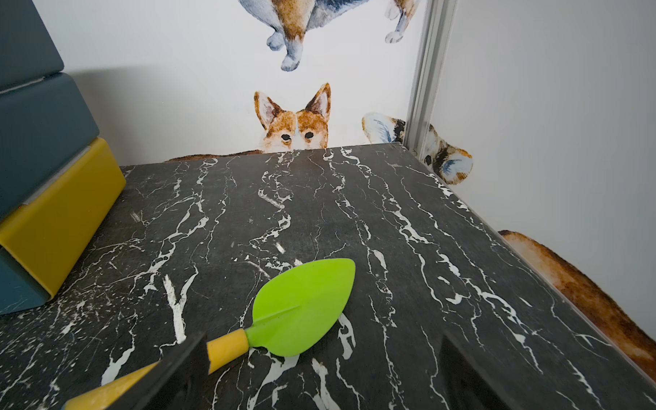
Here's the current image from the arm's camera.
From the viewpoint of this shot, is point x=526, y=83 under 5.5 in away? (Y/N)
N
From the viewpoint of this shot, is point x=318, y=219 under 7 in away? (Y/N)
N
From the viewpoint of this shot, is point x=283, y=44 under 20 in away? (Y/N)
Y
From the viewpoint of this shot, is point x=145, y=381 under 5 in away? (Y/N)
Y
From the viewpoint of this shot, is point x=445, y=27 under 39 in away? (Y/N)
Y
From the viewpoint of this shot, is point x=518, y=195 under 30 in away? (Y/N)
Y
